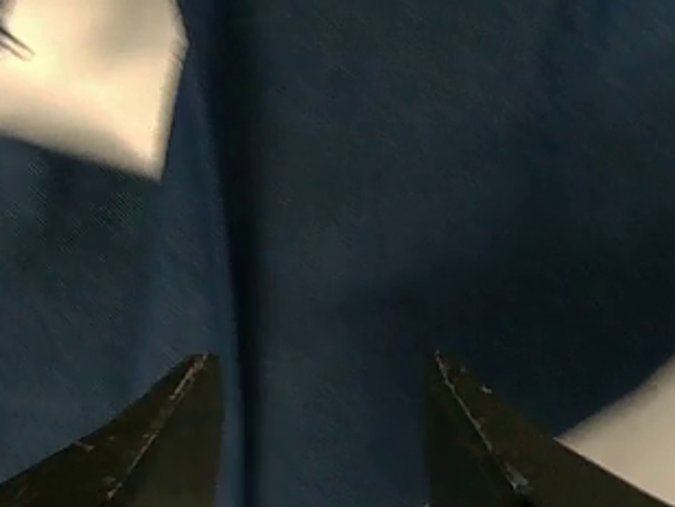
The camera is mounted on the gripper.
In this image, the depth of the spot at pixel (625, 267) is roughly 20.6 centimeters.
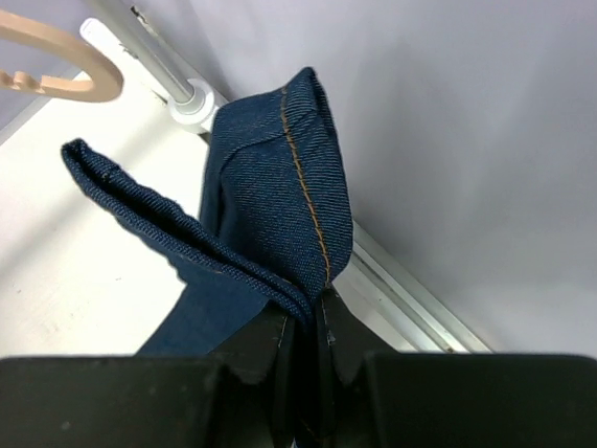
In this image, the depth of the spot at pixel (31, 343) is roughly 45.8 centimeters.
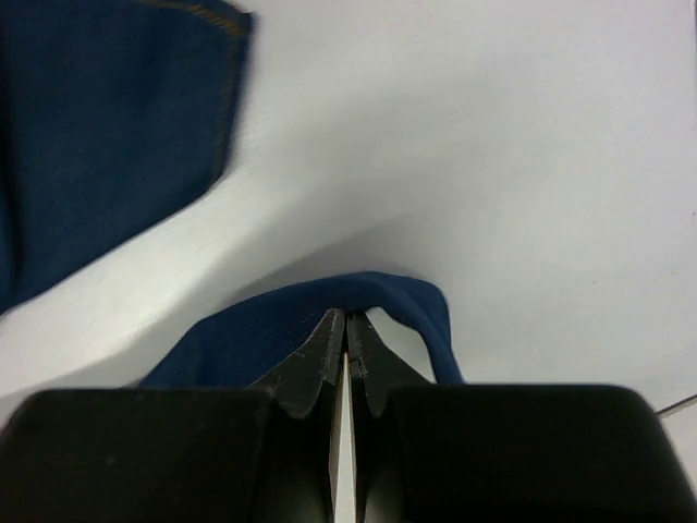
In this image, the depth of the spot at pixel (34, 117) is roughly 22.6 centimeters.
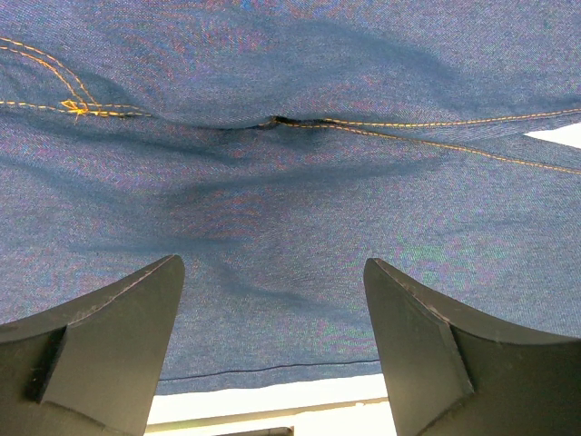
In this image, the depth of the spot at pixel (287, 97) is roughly 21.4 centimeters.
